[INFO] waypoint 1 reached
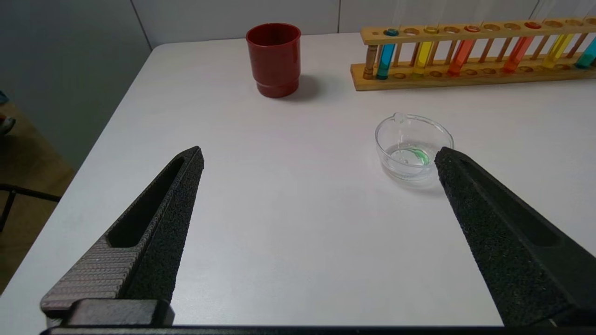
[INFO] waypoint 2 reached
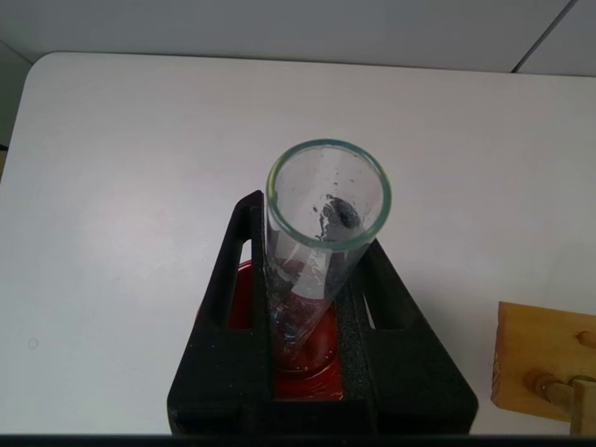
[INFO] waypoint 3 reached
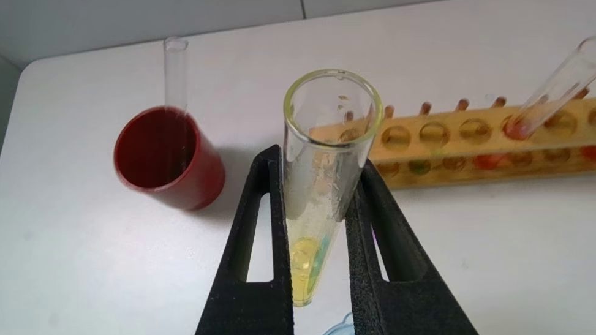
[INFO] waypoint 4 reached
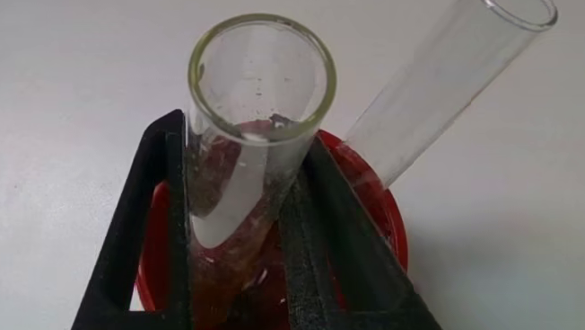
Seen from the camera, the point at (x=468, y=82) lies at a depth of 0.138 meters.
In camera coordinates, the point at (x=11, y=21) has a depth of 0.302 meters.
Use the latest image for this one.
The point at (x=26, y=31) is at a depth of 0.300 meters.
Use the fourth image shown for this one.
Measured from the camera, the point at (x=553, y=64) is 0.292 meters away.
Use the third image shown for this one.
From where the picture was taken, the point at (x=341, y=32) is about 0.467 meters away.
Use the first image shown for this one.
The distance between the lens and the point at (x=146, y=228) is 0.082 meters.
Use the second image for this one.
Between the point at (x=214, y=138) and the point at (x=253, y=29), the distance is 0.083 meters.
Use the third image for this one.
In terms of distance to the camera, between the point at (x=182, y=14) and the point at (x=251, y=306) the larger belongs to the point at (x=182, y=14).
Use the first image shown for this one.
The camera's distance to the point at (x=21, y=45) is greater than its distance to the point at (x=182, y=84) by 0.134 meters.
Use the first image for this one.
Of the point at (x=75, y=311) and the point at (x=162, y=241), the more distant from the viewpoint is the point at (x=162, y=241).
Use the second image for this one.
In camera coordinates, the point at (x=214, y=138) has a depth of 0.309 meters.
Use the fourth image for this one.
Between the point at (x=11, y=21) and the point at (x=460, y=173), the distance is 0.247 meters.
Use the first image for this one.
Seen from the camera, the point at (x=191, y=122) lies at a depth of 0.449 meters.
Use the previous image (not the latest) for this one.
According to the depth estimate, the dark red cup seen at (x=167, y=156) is 0.414 meters from the camera.
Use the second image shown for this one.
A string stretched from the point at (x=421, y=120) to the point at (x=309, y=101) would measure 0.082 meters.
